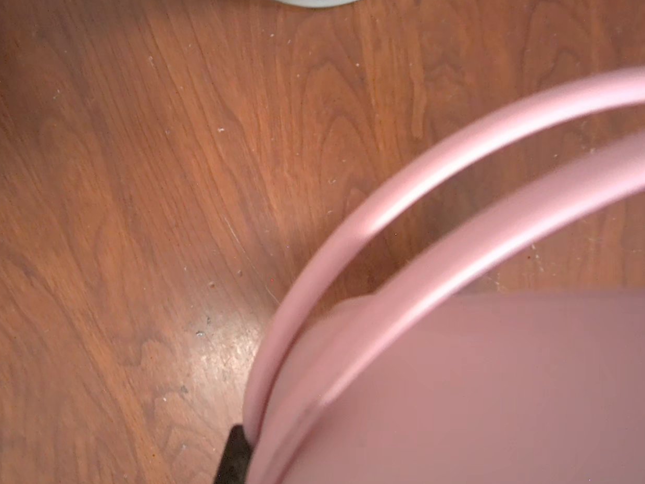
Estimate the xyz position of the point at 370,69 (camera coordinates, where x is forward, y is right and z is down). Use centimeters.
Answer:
(19.2, 2.3, -8.5)

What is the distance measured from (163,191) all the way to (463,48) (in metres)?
0.178

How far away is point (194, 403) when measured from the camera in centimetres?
19.8

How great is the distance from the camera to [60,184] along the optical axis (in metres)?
0.146

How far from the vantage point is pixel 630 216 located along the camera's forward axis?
0.291m

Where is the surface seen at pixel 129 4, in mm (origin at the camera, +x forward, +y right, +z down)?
(141, -86, -99)

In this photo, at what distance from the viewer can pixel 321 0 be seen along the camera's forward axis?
0.561 ft

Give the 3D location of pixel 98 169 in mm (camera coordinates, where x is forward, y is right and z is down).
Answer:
(151, -107, -33)

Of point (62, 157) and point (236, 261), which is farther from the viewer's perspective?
point (236, 261)

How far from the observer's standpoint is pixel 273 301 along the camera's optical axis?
0.202 metres

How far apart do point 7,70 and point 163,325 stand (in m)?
0.133

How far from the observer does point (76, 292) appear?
0.522 feet

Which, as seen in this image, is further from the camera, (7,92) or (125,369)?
(125,369)

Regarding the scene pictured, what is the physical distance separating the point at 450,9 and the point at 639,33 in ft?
0.434

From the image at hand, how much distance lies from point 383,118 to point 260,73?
7.2 centimetres

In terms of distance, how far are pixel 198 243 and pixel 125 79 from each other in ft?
0.266

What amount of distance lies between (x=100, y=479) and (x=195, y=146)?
0.189 metres

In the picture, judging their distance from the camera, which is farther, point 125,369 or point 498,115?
point 125,369

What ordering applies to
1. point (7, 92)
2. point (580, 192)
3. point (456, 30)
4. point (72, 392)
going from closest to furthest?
point (580, 192) < point (7, 92) < point (72, 392) < point (456, 30)

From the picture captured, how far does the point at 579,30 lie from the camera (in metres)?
0.235

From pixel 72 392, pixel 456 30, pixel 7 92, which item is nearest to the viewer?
pixel 7 92

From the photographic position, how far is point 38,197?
0.143 metres

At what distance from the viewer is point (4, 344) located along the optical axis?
0.496 ft
